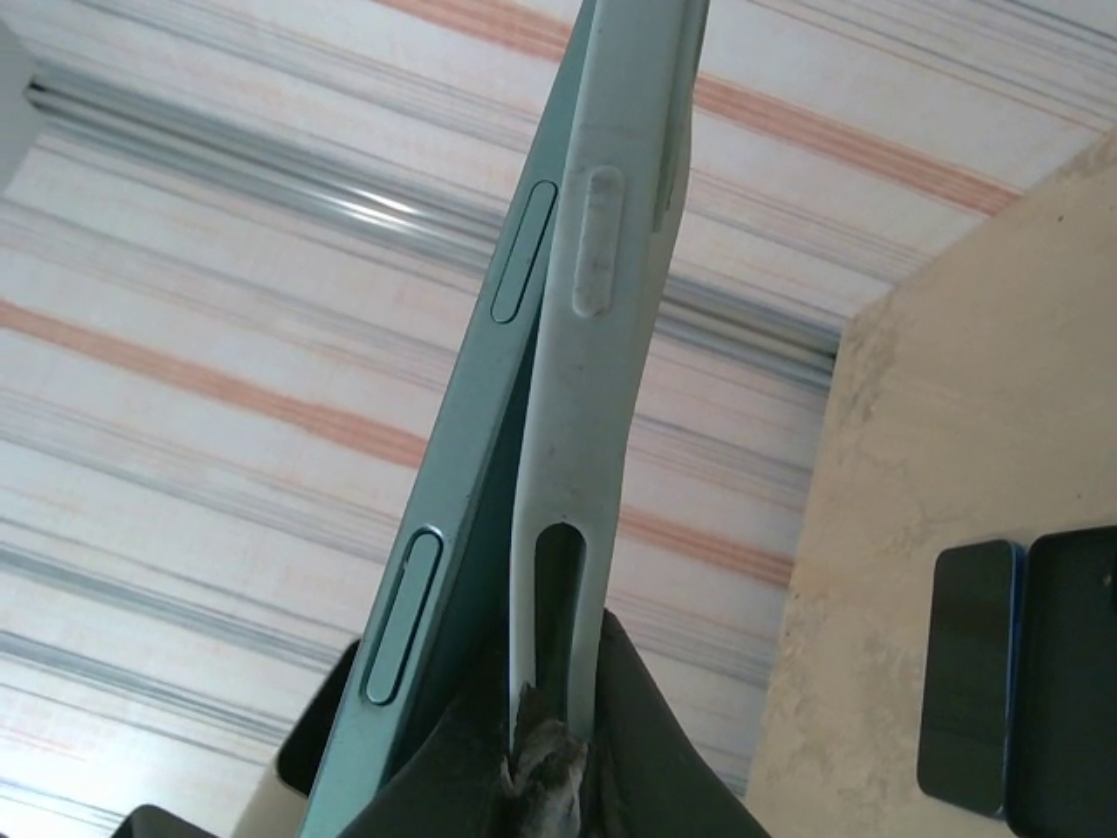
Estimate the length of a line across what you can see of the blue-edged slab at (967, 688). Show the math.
True size ≈ 14.5 cm
Edges: (958, 804), (980, 543)
Size in pixels = √((980 - 958)² + (804 - 543)²) = 262 px
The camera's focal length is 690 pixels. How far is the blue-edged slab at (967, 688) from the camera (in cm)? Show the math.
Depth = focal length × true size / size in pixels = 690 × 14.5 / 262 = 38.2 cm
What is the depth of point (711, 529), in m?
0.748
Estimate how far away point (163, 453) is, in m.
0.711
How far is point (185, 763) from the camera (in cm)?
64.3
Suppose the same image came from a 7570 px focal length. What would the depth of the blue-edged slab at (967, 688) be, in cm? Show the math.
Depth = focal length × true size / size in pixels = 7570 × 14.5 / 262 = 419.0 cm
